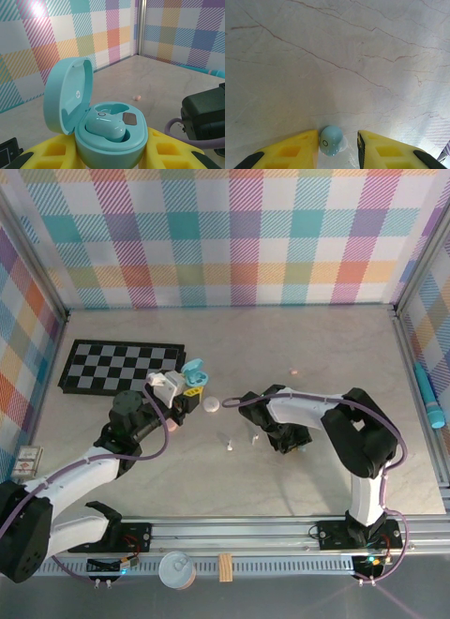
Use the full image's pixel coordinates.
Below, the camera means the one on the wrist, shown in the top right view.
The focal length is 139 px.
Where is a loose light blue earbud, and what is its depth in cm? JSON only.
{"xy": [330, 141], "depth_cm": 8.8}
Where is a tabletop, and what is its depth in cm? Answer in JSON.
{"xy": [337, 52], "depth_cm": 7.7}
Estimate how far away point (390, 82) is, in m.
0.11
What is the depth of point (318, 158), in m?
0.11
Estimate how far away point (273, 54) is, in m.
0.06
